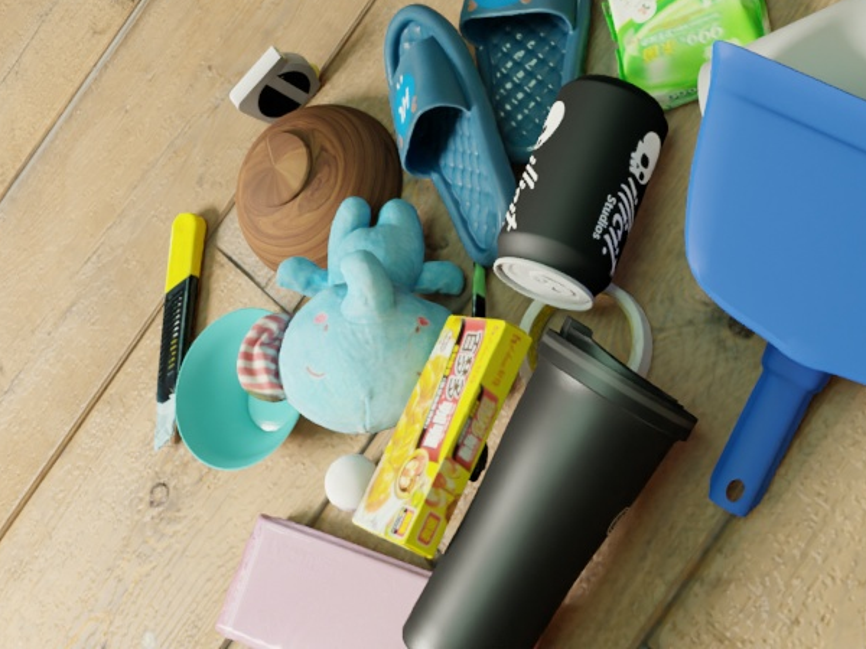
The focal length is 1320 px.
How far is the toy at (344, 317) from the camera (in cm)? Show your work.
Edges: (408, 201), (302, 417)
Actual size across the view ≈ 17.0 cm
Size in the image = sqrt((408 - 302)^2 + (417 - 201)^2) = 241 px
Distance from the camera = focal length * actual size / size in the image = 1320 * 17.0 / 241 = 93.1 cm
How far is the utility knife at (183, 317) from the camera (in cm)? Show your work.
Edges: (190, 213), (163, 448)
Actual size across the view ≈ 19.4 cm
Size in the image = sqrt((190 - 163)^2 + (448 - 213)^2) = 237 px
Distance from the camera = focal length * actual size / size in the image = 1320 * 19.4 / 237 = 108.1 cm
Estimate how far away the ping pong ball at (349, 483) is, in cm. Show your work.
Edges: (361, 454), (337, 508)
Actual size across the view ≈ 4.2 cm
Size in the image = sqrt((361 - 337)^2 + (508 - 454)^2) = 59 px
Distance from the camera = focal length * actual size / size in the image = 1320 * 4.2 / 59 = 94.0 cm
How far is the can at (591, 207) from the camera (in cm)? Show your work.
Edges: (623, 80), (536, 300)
Actual size across the view ≈ 16.0 cm
Size in the image = sqrt((623 - 536)^2 + (300 - 80)^2) = 237 px
Distance from the camera = focal length * actual size / size in the image = 1320 * 16.0 / 237 = 89.1 cm
